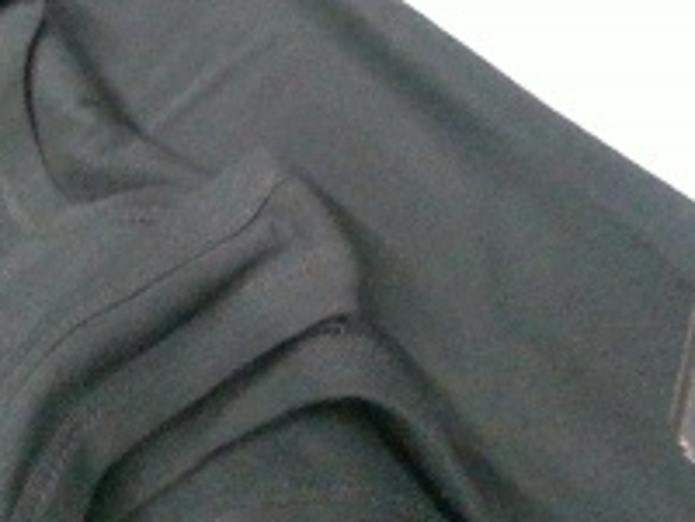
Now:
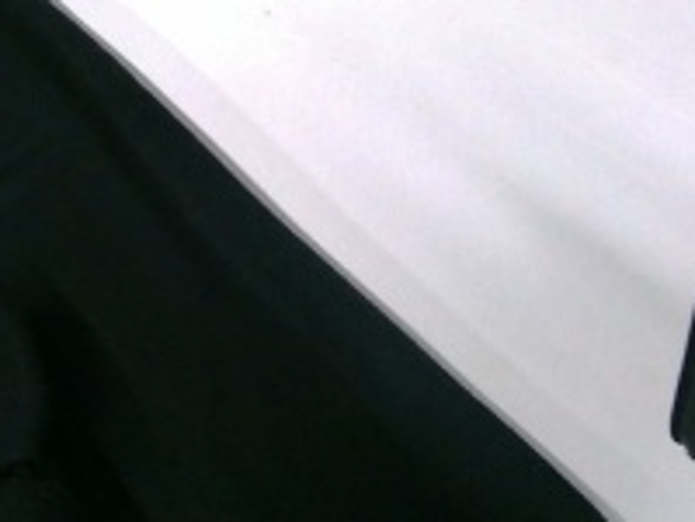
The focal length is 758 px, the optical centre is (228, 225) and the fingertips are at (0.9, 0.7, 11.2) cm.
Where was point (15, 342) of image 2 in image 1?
[309, 206]
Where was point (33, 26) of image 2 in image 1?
out of view
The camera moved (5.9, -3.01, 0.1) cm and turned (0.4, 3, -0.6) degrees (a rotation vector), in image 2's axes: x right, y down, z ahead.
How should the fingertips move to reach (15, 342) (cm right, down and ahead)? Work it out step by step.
In image 1: (309, 206)
Lens distortion: small
With the camera's turn undone = (309, 206) rotated by (-0.4, -3, 0.6) degrees = (269, 212)
Shift in x = 269 - 15 = 254 px
Pixels from centre = 269 - 228 = 41 px
Depth = (focal length × move right - pixels from centre × move ahead) / shift = (758 × 5.9 - 41 × 0.1) / 254 = (4472.2 - 4.1) / 254 = 4468.1 / 254 = 17.6 cm
Right of the camera = (x - centre x) × depth / focal length = (15 - 228) × 17.6 / 758 = -4.9 cm
Down from the camera = (y - centre y) × depth / focal length = (342 - 225) × 17.6 / 758 = 2.7 cm
From the fingertips = (right, down, depth) - fingertips = (-4.9, 2.7, 17.6) - (0.9, 0.7, 11.2) = (-5.8, 2.0, 6.4) cm
Between the fingers? no
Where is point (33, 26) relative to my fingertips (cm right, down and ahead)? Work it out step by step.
In image 1: out of view, so can't triangulate
Depth ≈ 26.0 cm
Right of the camera = (x - centre x) × depth / focal length = (33 - 228) × 26.0 / 758 = -6.7 cm
Down from the camera = (y - centre y) × depth / focal length = (26 - 225) × 26.0 / 758 = -6.8 cm
From the fingertips = (right, down, depth) - fingertips = (-6.7, -6.8, 26.0) - (0.9, 0.7, 11.2) = (-7.6, -7.5, 14.8) cm
Between the fingers? no
